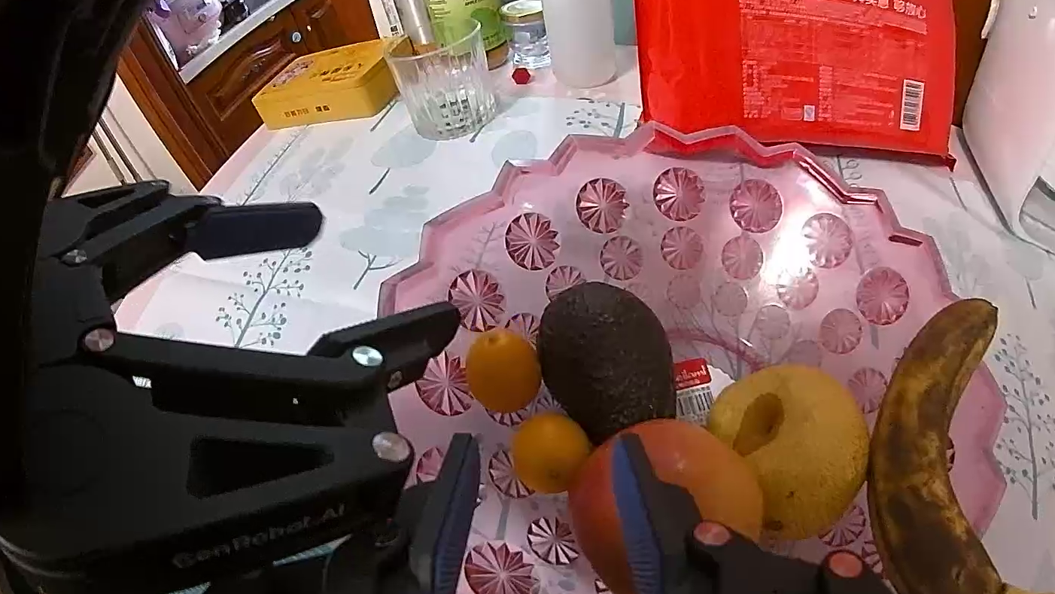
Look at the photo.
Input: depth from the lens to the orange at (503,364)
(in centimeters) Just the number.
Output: 17.8
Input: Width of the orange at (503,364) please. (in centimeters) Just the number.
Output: 2.9
